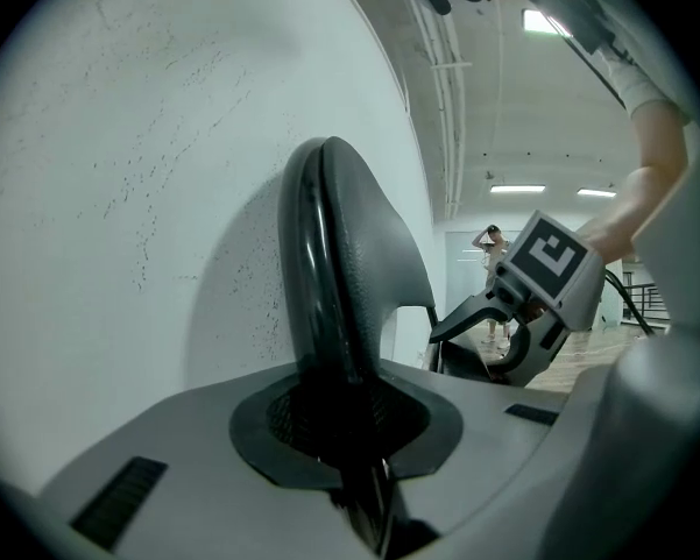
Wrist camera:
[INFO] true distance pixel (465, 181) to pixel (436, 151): 164cm
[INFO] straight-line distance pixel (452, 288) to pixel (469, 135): 298cm
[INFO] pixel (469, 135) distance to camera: 217cm
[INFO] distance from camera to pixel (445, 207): 329cm
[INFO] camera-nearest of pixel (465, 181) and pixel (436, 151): pixel (436, 151)
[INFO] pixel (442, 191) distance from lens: 282cm
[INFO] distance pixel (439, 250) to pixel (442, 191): 136cm
